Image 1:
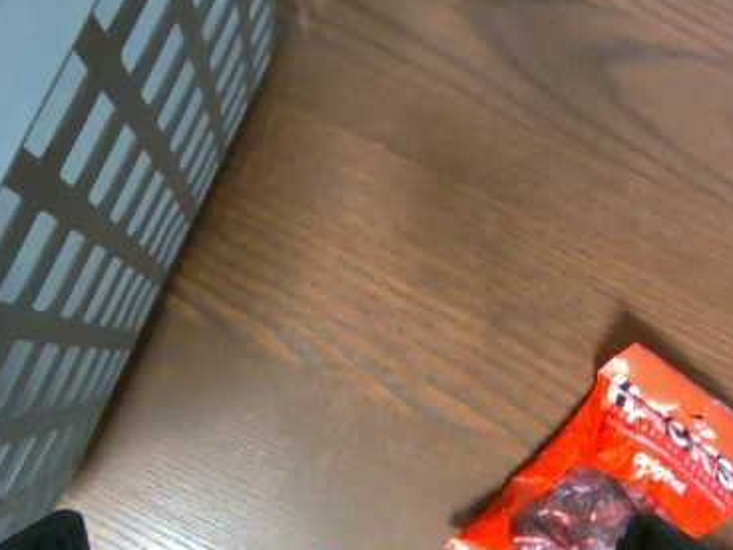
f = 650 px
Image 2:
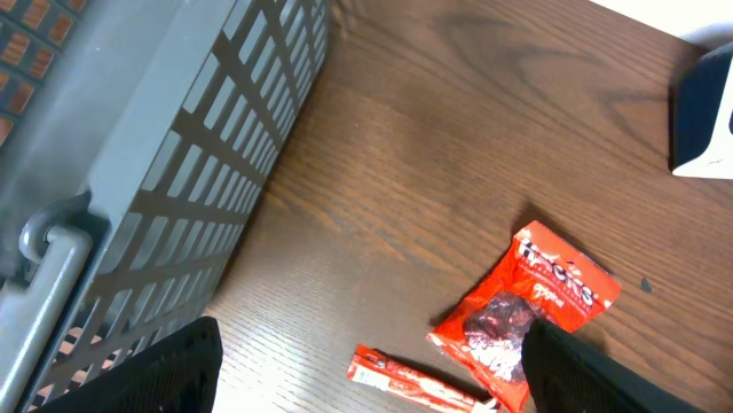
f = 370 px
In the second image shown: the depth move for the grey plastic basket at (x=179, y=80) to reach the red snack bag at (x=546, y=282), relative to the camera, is farther
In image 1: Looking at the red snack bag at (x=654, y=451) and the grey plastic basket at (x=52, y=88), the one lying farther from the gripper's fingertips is the red snack bag.
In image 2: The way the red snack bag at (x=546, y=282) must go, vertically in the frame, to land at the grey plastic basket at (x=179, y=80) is up.
